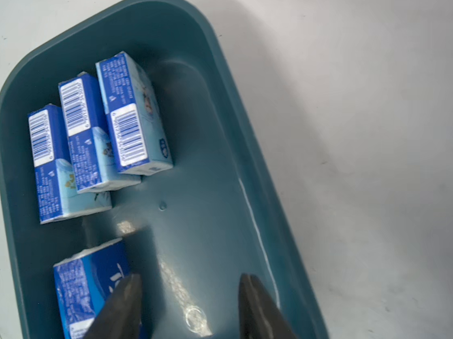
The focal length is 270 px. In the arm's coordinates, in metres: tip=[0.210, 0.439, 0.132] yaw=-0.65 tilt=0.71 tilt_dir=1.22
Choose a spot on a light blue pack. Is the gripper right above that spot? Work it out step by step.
Light blue pack: at (98, 177)
Going straight down, the gripper lands at: (227, 242)
Gap right in the picture ≈ -0.076 m
Gap up in the picture ≈ 0.041 m
Picture right, in the arm's axes = (cos(yaw), sin(yaw)) = (cos(-0.65), sin(-0.65)) = (0.796, -0.605)
Picture up, in the arm's axes = (-sin(yaw), cos(yaw)) = (0.605, 0.796)
Move = gap right × picture right + gap up × picture up = -0.076 × (0.796, -0.605) + 0.041 × (0.605, 0.796) = (-0.036, 0.079) m
Goal = tip + move = (0.210, 0.439) + (-0.036, 0.079) = (0.174, 0.518) m
Length of the move = √((-0.036)² + 0.079²) = 0.087 m
Lined up (within 0.02 m)? 0.087 ≥ 0.02, so no
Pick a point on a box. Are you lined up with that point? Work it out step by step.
Box: at (141, 150)
Going straight down, the gripper lands at: (227, 242)
Gap right in the picture ≈ -0.047 m
Gap up in the picture ≈ 0.056 m
Picture right, in the arm's axes = (cos(yaw), sin(yaw)) = (cos(-0.65), sin(-0.65)) = (0.796, -0.605)
Picture up, in the arm's axes = (-sin(yaw), cos(yaw)) = (0.605, 0.796)
Move = gap right × picture right + gap up × picture up = -0.047 × (0.796, -0.605) + 0.056 × (0.605, 0.796) = (-0.004, 0.073) m
Goal = tip + move = (0.210, 0.439) + (-0.004, 0.073) = (0.206, 0.512) m
Length of the move = √((-0.004)² + 0.073²) = 0.073 m
Lined up (within 0.02 m)? 0.073 ≥ 0.02, so no
